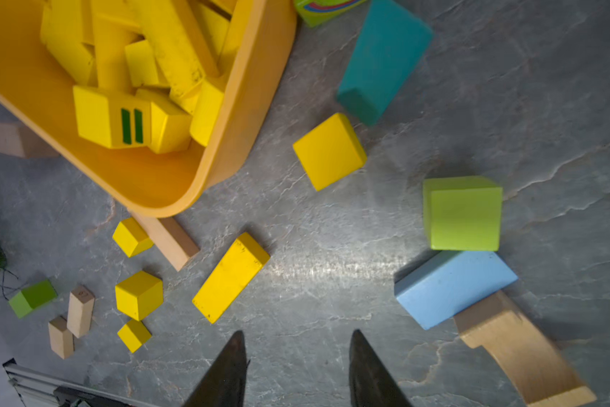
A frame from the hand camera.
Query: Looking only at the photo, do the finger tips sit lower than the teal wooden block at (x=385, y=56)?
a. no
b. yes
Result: b
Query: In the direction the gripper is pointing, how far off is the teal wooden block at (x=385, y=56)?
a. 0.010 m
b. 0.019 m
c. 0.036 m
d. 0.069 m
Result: d
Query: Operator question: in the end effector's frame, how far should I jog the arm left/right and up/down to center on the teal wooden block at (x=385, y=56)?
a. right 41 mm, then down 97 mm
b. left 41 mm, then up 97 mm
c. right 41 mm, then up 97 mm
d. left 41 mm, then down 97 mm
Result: c
